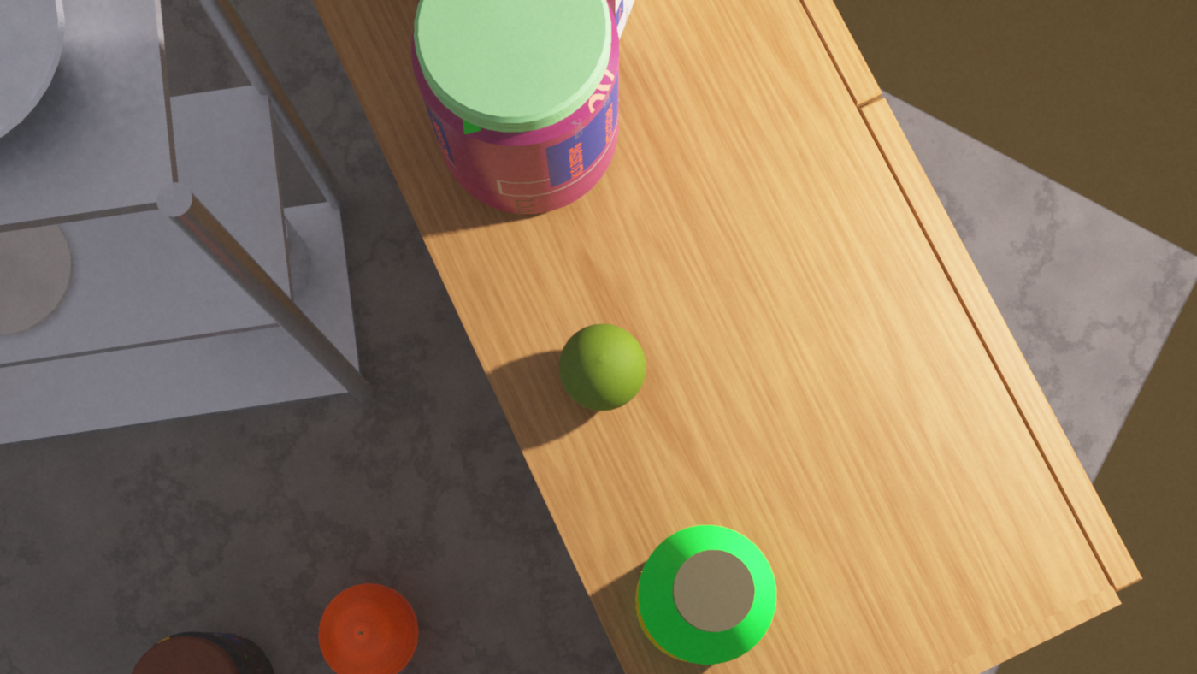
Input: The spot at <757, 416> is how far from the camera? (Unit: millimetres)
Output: 722 mm.
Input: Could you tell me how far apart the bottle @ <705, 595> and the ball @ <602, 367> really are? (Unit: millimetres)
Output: Around 147 mm.
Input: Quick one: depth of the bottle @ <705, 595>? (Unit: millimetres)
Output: Depth: 571 mm.
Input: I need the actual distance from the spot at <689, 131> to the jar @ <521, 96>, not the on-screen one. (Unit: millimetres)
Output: Close to 150 mm.
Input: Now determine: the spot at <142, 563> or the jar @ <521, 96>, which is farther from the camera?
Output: The farther one is the spot at <142, 563>.
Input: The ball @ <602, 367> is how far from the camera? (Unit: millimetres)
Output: About 688 mm from the camera.
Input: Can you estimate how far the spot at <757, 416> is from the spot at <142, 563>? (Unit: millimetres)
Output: Just about 716 mm.
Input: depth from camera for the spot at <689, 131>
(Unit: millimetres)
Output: The camera is 750 mm from the spot at <689, 131>.
